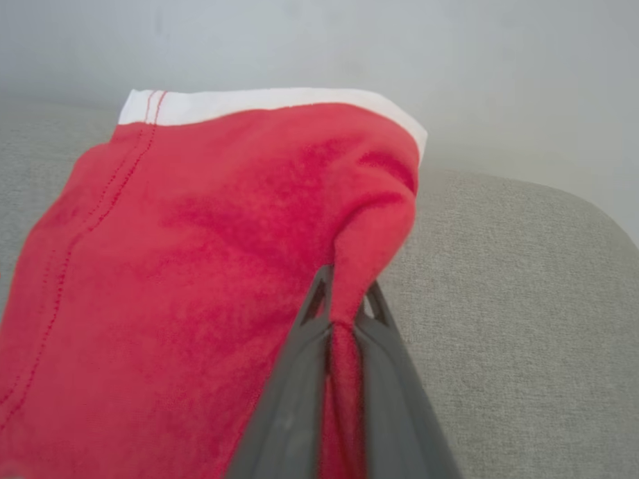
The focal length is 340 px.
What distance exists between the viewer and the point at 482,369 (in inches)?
6.09

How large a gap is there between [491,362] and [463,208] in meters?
0.099

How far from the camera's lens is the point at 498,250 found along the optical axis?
19.7 centimetres

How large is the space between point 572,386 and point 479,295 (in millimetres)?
64

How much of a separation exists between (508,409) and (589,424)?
4.8cm

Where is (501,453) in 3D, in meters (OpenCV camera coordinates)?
(0.077, 0.091, 0.136)

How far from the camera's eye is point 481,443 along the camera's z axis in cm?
13.6

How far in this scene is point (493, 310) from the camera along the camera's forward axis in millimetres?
174

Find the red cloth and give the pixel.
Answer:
(203,253)

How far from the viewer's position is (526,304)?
7.08 inches

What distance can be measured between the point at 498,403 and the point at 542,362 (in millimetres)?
38

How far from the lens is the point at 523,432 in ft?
0.465

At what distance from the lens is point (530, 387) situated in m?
0.153

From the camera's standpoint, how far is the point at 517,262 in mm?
195

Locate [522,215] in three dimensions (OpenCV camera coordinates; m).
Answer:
(0.136, -0.016, 0.216)
